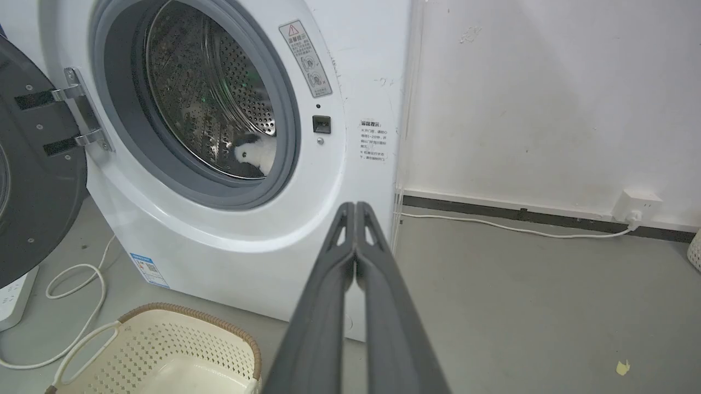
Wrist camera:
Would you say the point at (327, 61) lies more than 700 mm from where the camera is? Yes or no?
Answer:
no
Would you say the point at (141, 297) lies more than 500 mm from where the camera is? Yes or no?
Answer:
yes
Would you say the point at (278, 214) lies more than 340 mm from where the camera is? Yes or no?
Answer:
yes
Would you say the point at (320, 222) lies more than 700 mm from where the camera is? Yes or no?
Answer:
no
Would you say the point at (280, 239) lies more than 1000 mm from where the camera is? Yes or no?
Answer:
no
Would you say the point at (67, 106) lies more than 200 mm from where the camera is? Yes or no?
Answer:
yes
